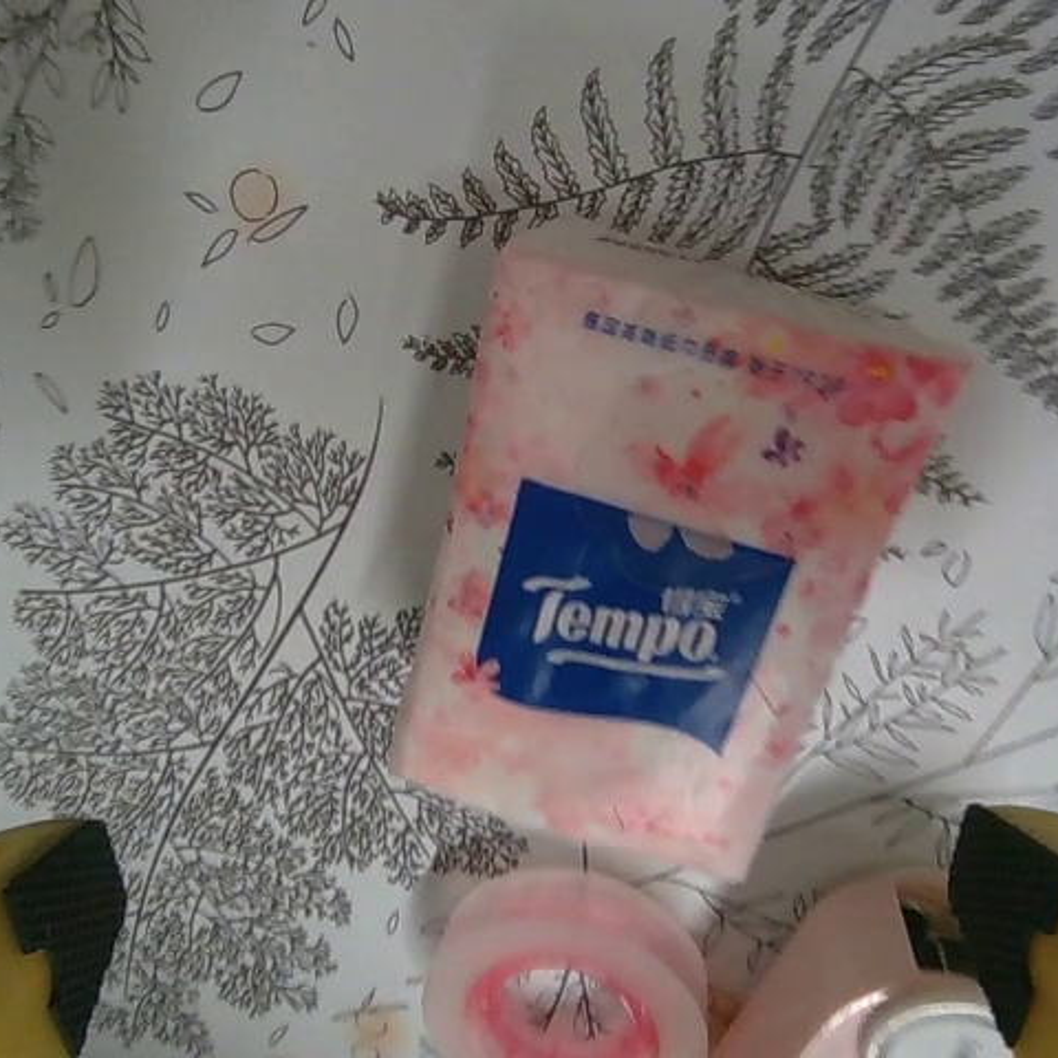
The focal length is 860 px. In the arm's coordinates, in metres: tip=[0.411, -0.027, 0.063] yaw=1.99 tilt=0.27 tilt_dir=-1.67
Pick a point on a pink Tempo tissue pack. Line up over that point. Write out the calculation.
Pink Tempo tissue pack: pixel (673, 574)
Spot straight below the gripper: (567, 760)
Gap right in the image ≈ 0.012 m
Gap up in the image ≈ 0.027 m
Image right, in the arm's axes = (cos(yaw), sin(yaw)) = (cos(1.99), sin(1.99)) = (-0.407, 0.913)
Image up, in the arm's axes = (-sin(yaw), cos(yaw)) = (-0.913, -0.407)
Move = gap right × image right + gap up × image up = 0.012 × (-0.407, 0.913) + 0.027 × (-0.913, -0.407) = (-0.030, 0.000) m
New position = tip + move = (0.411, -0.027) + (-0.030, 0.000) = (0.381, -0.027) m
Distance to move = √((-0.030)² + 0.000²) = 0.030 m
Lined up before moving (within 0.02 m)? 0.030 ≥ 0.02, so no
